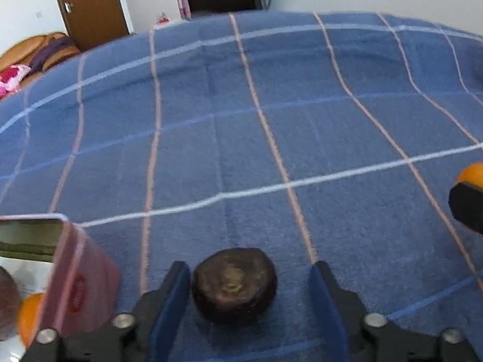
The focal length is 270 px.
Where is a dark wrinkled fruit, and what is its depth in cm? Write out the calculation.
Position in the image: (235, 283)
Edge pixels: (192, 287), (276, 287)
Size in the image = 276 − 192 = 84 px
Actual size ≈ 3.5 cm
Depth = focal length × actual size / size in the image = 270 × 3.5 / 84 = 11.2 cm
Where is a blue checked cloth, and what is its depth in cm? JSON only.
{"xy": [268, 131], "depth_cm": 20.2}
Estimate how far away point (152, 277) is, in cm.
13.3
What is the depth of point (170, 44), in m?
0.238
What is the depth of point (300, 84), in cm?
23.7
